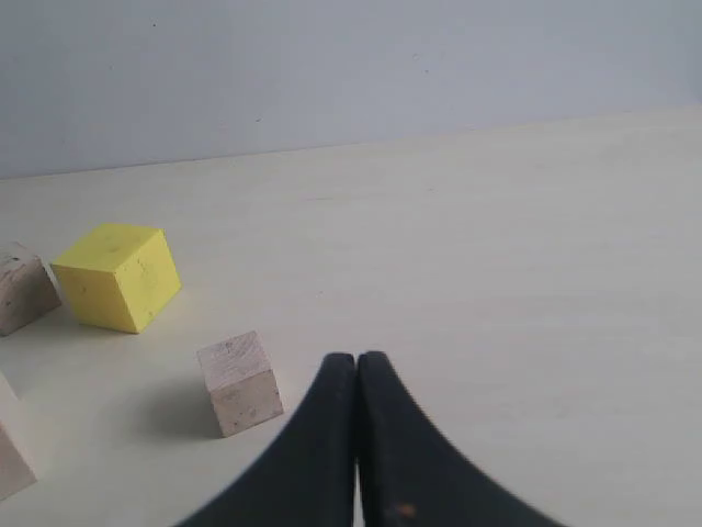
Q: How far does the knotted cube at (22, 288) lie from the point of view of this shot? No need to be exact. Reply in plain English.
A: I'd say 437 mm.
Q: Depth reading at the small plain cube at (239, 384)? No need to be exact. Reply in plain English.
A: Roughly 317 mm from the viewpoint.
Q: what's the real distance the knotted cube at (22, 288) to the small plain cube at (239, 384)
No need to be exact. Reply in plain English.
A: Roughly 236 mm.
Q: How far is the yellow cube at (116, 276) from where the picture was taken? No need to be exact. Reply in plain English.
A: Roughly 393 mm from the viewpoint.
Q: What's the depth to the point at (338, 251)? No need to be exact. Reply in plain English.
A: Estimated at 490 mm.
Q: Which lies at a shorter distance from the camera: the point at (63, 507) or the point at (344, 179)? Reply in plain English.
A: The point at (63, 507) is closer to the camera.
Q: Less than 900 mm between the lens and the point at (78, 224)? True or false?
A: True
